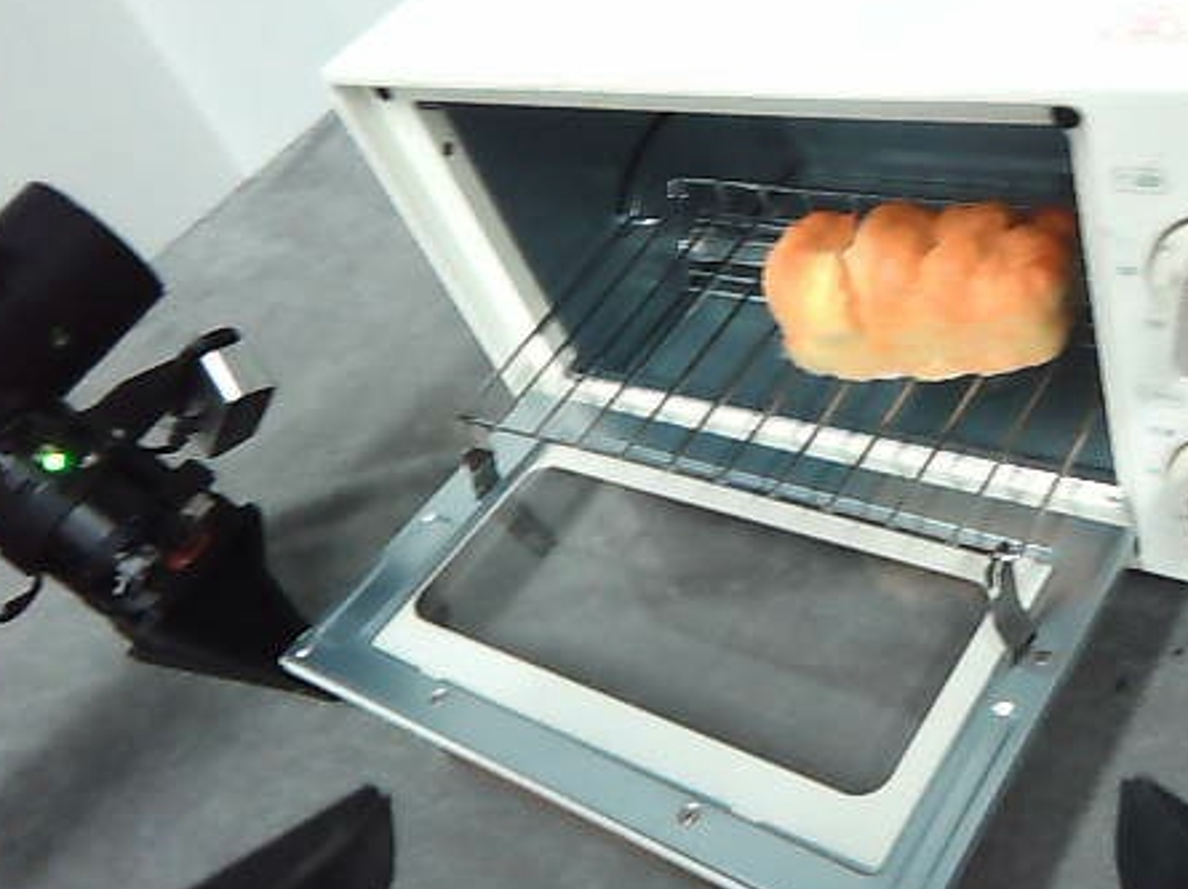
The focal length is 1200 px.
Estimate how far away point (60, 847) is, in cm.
50.8
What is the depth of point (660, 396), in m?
0.52
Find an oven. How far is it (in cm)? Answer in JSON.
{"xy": [735, 602], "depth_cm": 48.7}
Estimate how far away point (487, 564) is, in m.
0.55
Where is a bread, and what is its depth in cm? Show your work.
Pixel: (906, 289)
Edges: (767, 292), (1066, 292)
Size in pixels = 1066 - 767 = 299 px
True size: about 10.6 cm
Distance from the camera = focal length * true size / size in pixels = 1200 * 10.6 / 299 = 42.5 cm
